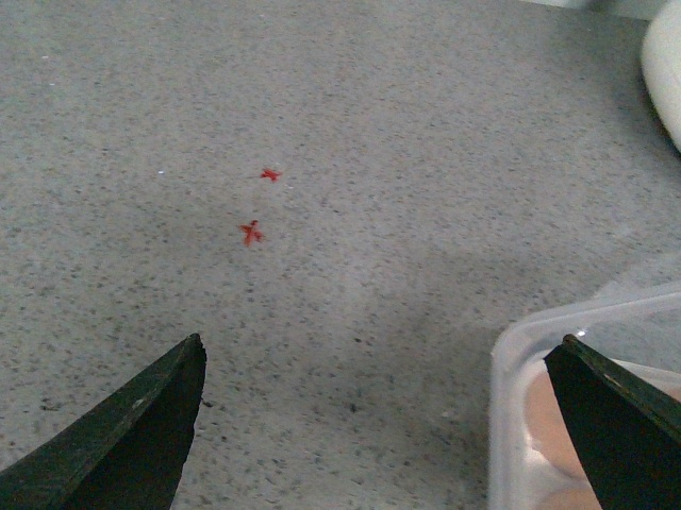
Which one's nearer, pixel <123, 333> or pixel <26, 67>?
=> pixel <123, 333>
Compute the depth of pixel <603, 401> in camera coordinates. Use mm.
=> 82
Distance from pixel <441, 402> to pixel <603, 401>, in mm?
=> 119
